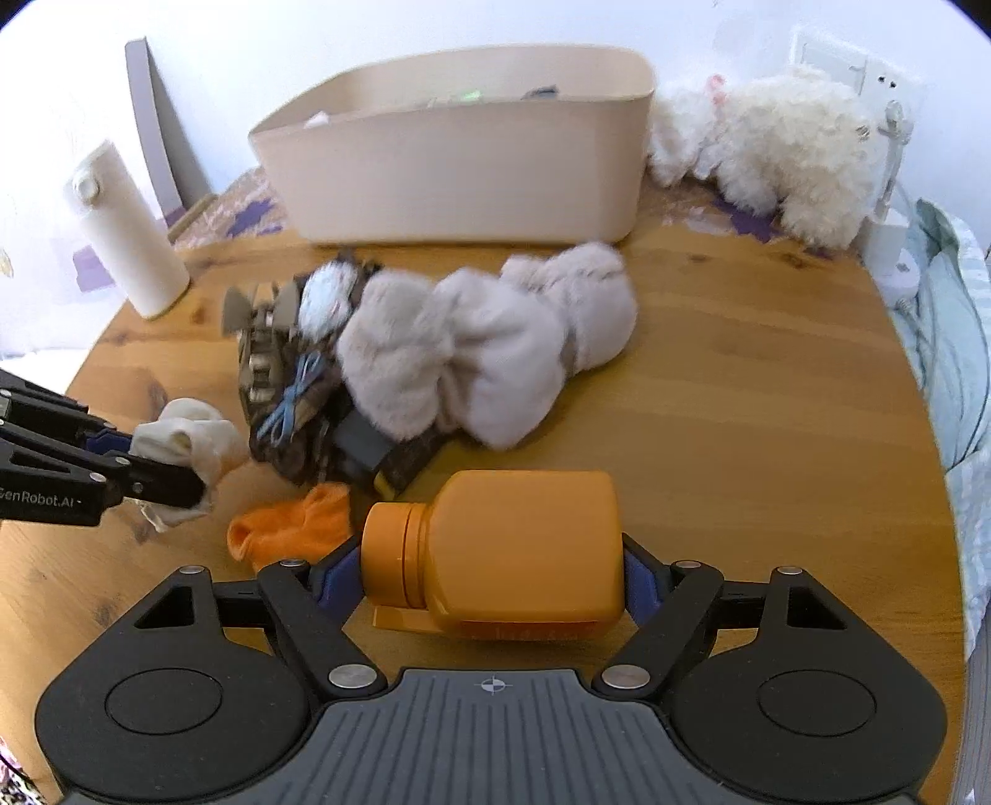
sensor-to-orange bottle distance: 11cm
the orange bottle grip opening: 4cm
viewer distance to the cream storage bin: 25cm
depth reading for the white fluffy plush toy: 25cm
